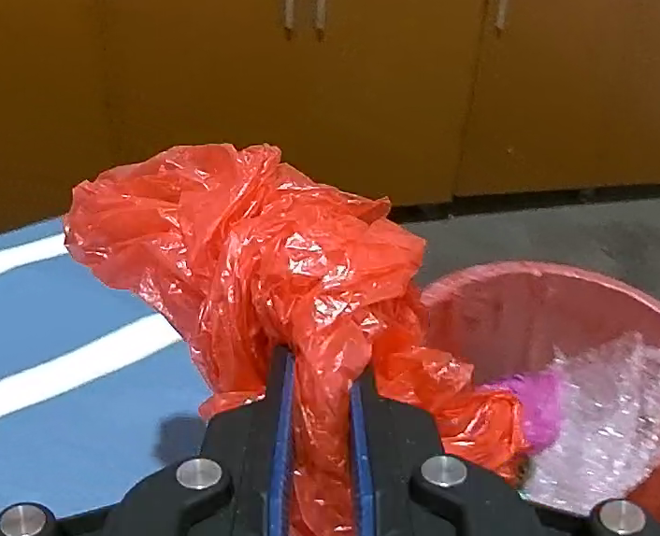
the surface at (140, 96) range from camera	103.1 centimetres
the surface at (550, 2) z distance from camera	107.7 centimetres
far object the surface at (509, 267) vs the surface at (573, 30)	the surface at (573, 30)
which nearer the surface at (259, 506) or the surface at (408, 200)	the surface at (259, 506)
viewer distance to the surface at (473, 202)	147.1 centimetres
